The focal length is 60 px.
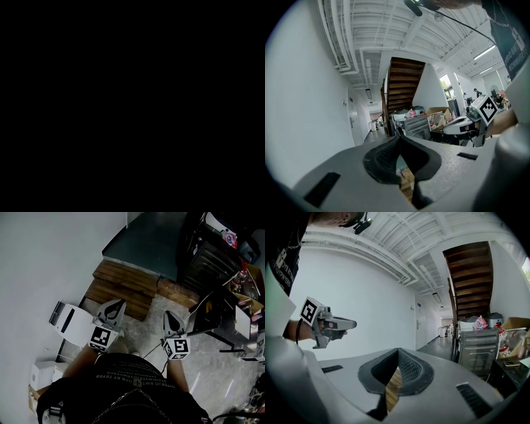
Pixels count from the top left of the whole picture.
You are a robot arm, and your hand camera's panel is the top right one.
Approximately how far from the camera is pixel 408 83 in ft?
8.026

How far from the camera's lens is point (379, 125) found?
6.238m

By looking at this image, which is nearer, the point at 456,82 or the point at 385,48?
the point at 385,48

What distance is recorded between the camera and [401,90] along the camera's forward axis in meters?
2.563

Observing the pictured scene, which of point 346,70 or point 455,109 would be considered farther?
point 455,109

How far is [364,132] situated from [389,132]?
150.8cm

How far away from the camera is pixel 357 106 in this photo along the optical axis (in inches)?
108.12

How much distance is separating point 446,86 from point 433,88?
4.668 ft

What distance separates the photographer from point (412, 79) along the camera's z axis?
227.3 cm

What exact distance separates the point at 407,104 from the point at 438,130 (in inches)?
95.00

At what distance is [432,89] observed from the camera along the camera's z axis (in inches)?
79.71

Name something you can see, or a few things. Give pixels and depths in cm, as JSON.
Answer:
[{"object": "wooden staircase", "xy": [404, 82], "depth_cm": 235.9}]

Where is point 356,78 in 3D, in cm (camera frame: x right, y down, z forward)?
(-157.6, -105.9, 208.2)

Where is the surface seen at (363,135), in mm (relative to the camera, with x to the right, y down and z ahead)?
(-1654, 1483, 2787)

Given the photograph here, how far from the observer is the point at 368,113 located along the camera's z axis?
17.048 feet

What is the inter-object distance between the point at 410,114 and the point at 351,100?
2.110 meters

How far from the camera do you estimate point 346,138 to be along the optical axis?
1.216m

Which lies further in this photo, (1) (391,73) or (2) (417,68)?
(2) (417,68)
